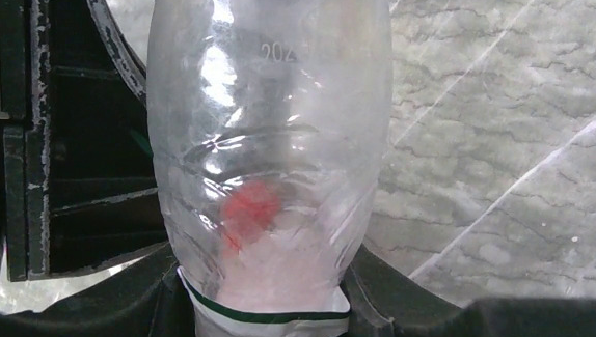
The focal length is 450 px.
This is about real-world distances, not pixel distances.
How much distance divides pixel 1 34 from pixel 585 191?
169 millimetres

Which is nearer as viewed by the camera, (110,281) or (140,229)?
(110,281)

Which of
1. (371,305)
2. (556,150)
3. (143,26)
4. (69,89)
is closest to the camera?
(371,305)

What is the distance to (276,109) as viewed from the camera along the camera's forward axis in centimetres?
8.6

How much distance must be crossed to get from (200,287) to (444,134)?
10.6cm

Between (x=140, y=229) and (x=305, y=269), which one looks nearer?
(x=305, y=269)

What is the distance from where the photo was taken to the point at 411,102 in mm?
162

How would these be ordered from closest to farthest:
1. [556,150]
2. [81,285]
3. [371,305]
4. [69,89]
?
[371,305] → [69,89] → [556,150] → [81,285]

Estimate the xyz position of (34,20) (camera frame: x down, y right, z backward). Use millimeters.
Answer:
(-33, -58, -97)

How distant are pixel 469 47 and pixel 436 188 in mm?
50

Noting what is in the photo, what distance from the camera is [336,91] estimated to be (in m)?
0.090

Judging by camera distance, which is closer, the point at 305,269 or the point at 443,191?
the point at 305,269

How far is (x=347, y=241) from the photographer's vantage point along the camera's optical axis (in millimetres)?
97

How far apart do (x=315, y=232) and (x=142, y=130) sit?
71 mm

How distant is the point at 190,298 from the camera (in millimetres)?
96

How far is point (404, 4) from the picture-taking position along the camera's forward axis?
6.19 inches

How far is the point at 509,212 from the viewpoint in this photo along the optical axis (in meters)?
0.157

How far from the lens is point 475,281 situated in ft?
0.541

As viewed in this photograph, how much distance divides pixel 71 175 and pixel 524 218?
14.6 centimetres

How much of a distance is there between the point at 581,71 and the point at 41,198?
0.163 meters

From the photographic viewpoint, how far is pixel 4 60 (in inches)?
3.80

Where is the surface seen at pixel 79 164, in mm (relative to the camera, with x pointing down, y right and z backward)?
(-1, -63, -128)

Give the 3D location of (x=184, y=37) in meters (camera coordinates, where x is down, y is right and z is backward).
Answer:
(-0.025, -0.022, -0.087)
